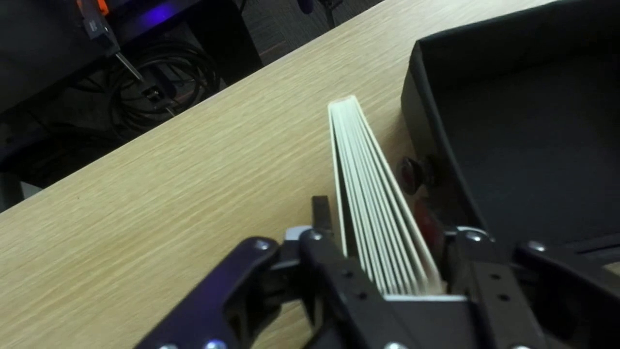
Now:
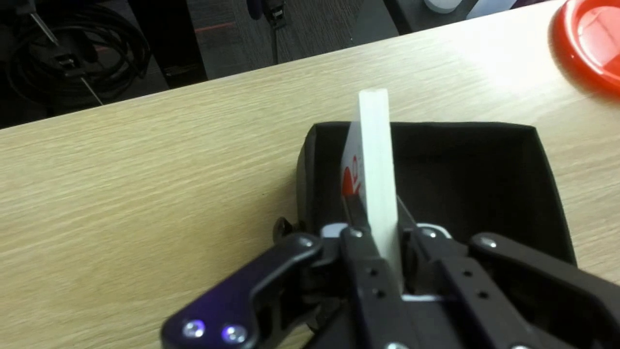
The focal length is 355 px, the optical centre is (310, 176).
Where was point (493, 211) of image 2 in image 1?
out of view
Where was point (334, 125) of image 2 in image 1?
[441, 36]
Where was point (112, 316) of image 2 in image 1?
hidden
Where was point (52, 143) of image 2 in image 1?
[157, 150]
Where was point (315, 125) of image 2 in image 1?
[417, 42]
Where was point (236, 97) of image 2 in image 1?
[317, 62]
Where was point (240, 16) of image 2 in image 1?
[288, 33]
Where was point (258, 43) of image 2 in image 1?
hidden
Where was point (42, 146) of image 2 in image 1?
[150, 155]
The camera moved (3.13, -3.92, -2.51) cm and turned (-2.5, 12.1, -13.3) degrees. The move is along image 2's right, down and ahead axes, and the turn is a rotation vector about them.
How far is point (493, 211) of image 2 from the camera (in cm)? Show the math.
Match in image 1: out of view, so can't triangulate
Estimated depth ≈ 28.2 cm
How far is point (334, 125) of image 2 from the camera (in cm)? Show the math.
Match in image 1: (441, 36)
Lens distortion: small
With the camera's turn undone = (441, 36) rotated by (2.5, -12.1, 13.3) degrees = (391, 51)
Shift in y = 51 - 125 = -74 px
Pixels from centre = 51 - 176 = -125 px
Depth = (focal length * move down - pixels from centre * move ahead) / shift = (355 * (-3.92) - (-125) * (-2.51)) / (-74) = (-1391.6 - 313.75) / (-74) = -1705.35 / (-74) = 23.0 cm
